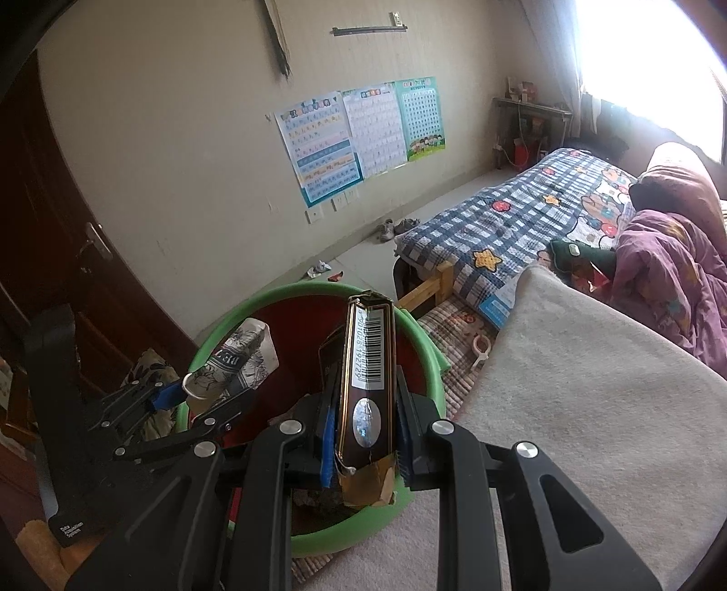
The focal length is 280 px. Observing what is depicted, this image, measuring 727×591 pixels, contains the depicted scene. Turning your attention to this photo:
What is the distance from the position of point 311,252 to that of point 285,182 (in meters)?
0.45

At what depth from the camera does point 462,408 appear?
0.21 metres

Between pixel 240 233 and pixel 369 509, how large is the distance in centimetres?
140.7

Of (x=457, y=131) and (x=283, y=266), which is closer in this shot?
(x=283, y=266)

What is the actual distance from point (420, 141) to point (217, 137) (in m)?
1.27

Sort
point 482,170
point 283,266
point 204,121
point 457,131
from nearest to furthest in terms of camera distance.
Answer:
point 204,121, point 283,266, point 457,131, point 482,170

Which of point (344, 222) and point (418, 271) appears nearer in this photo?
point (418, 271)

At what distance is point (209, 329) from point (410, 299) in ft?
4.16

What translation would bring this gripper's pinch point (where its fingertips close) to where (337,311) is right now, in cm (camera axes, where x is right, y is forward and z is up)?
(-2.8, 14.2, 3.2)

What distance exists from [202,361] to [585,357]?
37.3 cm

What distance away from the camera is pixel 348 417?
0.09 meters

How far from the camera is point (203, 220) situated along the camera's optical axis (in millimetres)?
1125

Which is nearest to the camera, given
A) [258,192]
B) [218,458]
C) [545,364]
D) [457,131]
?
[218,458]

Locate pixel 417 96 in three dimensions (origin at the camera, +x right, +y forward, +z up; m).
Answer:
(0.337, 1.390, 1.339)

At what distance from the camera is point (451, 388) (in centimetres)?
61.0

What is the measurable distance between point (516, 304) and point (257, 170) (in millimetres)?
1296

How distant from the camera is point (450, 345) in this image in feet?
2.25

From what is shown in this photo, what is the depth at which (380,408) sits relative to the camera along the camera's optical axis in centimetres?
9.3

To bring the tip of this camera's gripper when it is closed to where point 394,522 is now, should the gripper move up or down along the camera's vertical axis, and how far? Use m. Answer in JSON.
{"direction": "down", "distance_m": 0.120}

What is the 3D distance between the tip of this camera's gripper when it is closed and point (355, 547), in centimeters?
14.0

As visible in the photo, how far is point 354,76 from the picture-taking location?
3.662ft

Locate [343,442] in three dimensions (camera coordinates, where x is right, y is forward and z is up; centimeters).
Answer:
(-0.7, 8.5, -4.5)

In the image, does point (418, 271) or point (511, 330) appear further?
point (418, 271)

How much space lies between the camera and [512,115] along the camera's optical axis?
1.84 metres

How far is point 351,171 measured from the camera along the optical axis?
1465 mm

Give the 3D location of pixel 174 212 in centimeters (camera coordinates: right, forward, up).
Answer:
(-87.2, 101.1, 43.4)

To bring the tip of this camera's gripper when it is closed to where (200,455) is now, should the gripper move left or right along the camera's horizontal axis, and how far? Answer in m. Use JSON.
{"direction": "left", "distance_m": 0.047}
